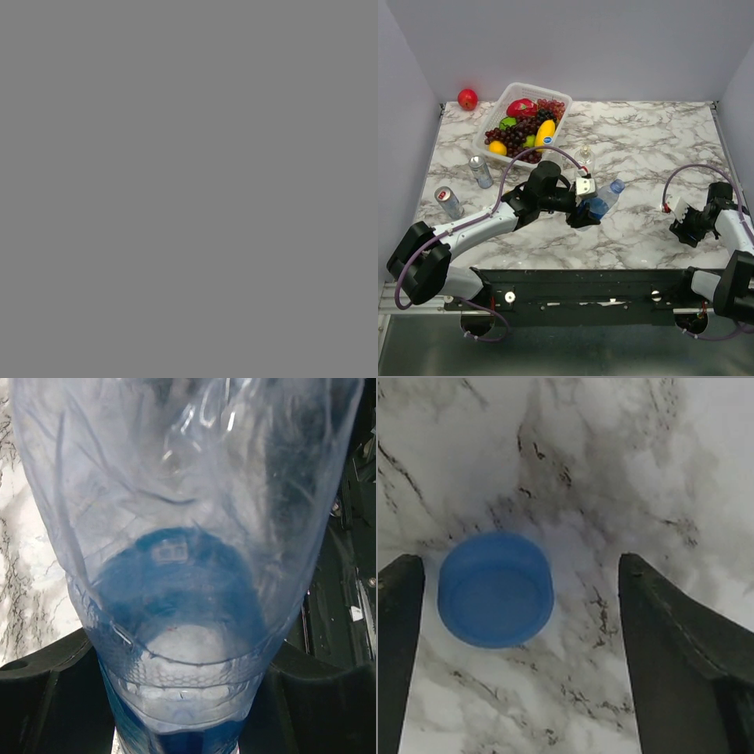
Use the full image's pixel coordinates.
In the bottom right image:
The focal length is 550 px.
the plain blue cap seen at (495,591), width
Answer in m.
0.030 metres.
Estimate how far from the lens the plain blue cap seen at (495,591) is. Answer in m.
0.141 metres.
